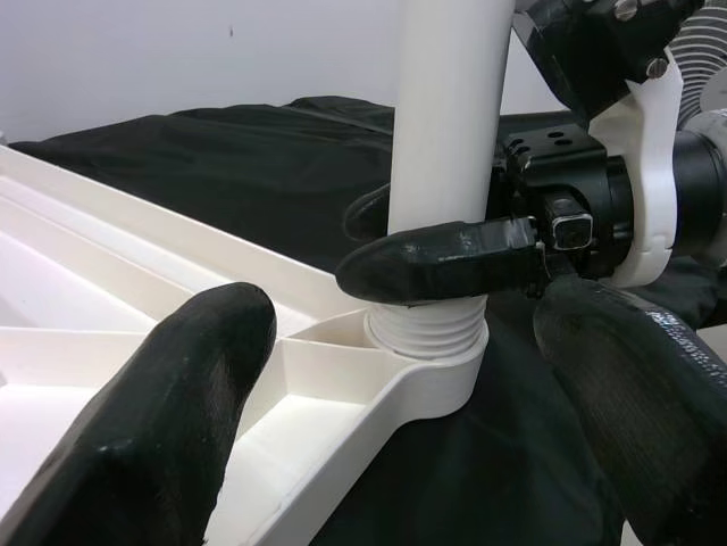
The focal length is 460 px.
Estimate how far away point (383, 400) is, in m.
0.173
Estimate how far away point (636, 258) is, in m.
0.153
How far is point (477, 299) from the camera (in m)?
0.176
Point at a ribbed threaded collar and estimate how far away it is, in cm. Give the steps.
Pixel: (426, 337)
Edges: (366, 334), (486, 327)
Apparent size = sqrt((486 - 366)^2 + (334 - 327)^2) = 120 px
Actual size: about 5.0 cm
Distance from the camera = focal length * actual size / apparent size = 460 * 5.0 / 120 = 19.2 cm
